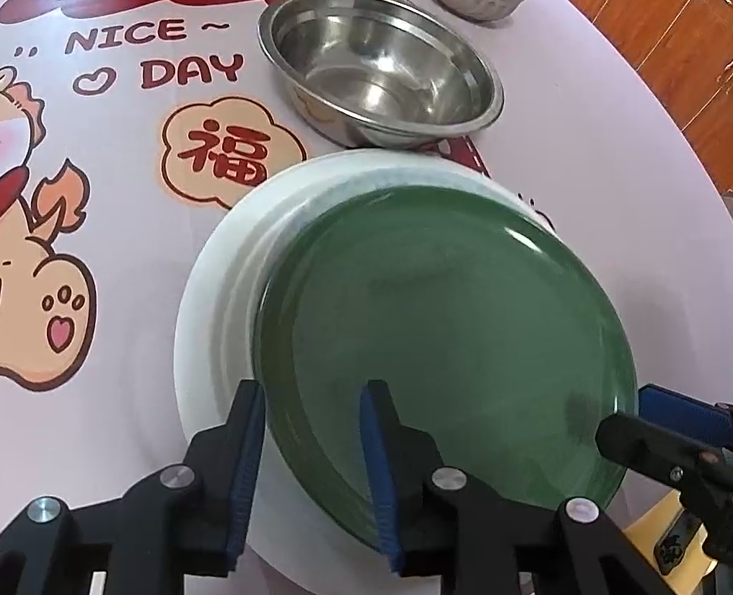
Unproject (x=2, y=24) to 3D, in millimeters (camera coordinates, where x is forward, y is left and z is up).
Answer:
(223, 298, 234)

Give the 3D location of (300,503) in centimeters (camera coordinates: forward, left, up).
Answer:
(13.4, 2.0, -6.8)

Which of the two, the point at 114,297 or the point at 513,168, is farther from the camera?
the point at 513,168

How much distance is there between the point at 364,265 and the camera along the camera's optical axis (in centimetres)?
18.0

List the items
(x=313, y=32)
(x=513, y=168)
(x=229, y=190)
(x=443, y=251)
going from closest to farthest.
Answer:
1. (x=443, y=251)
2. (x=229, y=190)
3. (x=313, y=32)
4. (x=513, y=168)

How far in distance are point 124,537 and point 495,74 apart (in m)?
0.299

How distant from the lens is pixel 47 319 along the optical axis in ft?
0.526

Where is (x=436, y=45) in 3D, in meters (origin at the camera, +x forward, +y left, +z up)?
(0.277, -0.055, 0.178)

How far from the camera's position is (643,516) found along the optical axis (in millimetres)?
206

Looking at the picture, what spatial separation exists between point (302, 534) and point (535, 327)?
0.440 ft

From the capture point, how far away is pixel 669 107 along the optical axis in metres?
1.457

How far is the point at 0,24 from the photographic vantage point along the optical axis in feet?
0.729

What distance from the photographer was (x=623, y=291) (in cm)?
28.1

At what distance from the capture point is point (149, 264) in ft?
0.615

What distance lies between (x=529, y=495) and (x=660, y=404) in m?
0.086

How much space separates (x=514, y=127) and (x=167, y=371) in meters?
0.302

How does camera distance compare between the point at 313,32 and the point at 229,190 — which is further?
the point at 313,32

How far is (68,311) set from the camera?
0.543ft

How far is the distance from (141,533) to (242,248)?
0.141 metres

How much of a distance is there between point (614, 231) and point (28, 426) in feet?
1.274

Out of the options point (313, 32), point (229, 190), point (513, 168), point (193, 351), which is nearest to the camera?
point (193, 351)

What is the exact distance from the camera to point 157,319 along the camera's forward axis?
0.178 meters

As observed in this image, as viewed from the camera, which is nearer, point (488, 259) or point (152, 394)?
point (152, 394)
